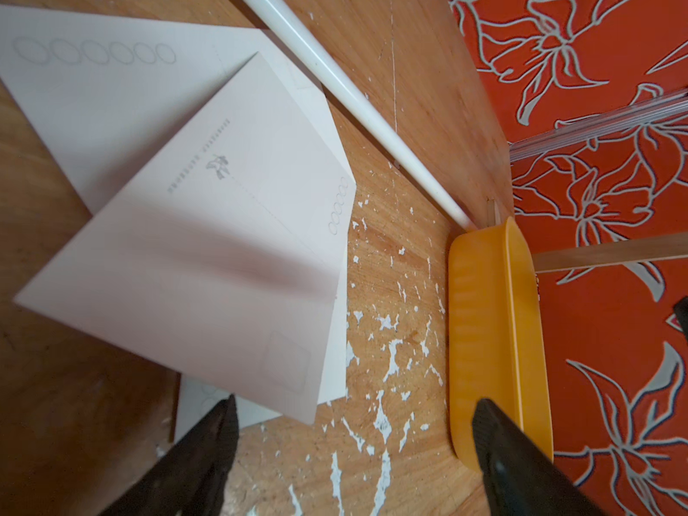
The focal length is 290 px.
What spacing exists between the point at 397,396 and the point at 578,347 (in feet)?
2.063

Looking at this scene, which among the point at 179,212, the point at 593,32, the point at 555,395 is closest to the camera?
the point at 179,212

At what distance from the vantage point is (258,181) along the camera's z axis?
13.9cm

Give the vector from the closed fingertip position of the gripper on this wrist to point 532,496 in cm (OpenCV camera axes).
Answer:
(3.8, 0.3, -3.2)

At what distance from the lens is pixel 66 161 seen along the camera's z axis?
0.093 metres

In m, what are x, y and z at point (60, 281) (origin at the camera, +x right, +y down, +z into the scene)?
(-0.078, 0.006, 0.084)

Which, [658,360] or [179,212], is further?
[658,360]

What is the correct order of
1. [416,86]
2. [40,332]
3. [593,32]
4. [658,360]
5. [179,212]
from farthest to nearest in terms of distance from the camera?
1. [658,360]
2. [593,32]
3. [416,86]
4. [179,212]
5. [40,332]

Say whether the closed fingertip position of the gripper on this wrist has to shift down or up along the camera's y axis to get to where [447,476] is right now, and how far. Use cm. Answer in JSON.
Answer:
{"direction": "down", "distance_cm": 13.2}

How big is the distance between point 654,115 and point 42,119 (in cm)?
97.9

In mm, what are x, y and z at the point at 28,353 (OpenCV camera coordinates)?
(-85, 24, 83)

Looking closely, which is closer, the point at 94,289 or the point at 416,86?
the point at 94,289

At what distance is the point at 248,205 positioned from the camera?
133 mm

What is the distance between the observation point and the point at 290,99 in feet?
0.533

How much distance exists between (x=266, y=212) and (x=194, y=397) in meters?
0.077

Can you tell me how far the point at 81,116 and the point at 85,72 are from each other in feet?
0.048

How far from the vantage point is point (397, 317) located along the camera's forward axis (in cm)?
22.6

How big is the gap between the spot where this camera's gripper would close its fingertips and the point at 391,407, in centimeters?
12.4

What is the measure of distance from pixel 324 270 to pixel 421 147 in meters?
0.205

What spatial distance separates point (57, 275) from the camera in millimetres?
84

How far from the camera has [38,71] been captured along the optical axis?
90 mm

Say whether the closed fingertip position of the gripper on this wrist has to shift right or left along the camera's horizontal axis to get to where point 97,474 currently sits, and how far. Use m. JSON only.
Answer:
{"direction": "left", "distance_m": 0.077}

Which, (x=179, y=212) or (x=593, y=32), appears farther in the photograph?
(x=593, y=32)

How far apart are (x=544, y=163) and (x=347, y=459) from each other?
0.862 m

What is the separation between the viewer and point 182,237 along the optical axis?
0.109m

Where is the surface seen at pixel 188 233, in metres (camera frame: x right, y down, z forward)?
(-0.058, -0.009, 0.110)

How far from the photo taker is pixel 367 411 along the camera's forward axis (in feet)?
0.611
